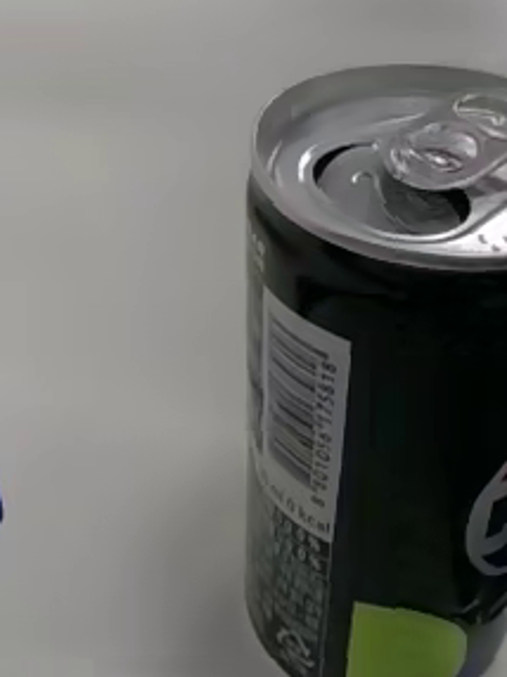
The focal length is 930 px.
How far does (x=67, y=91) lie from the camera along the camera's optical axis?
0.354 metres

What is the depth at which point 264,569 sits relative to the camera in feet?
0.551

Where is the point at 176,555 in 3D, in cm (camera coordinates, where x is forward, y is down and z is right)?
(20.0, 4.3, -1.5)

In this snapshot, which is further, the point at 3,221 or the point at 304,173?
the point at 3,221

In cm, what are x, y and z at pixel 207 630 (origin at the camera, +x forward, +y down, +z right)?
(18.7, 5.4, -0.8)

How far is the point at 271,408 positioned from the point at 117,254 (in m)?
0.147

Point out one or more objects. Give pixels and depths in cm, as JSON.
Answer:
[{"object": "aluminum can", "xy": [437, 379], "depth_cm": 11.9}]

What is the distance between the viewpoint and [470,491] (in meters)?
0.135

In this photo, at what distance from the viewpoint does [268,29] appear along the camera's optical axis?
0.399m

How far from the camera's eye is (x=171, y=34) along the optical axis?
394mm

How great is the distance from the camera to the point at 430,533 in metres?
0.140

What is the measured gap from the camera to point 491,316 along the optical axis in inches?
4.42

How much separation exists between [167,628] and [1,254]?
5.22 inches

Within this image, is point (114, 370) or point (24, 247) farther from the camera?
point (24, 247)

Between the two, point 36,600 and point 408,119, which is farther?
point 36,600

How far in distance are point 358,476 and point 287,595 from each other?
1.53 inches

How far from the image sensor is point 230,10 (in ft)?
1.363
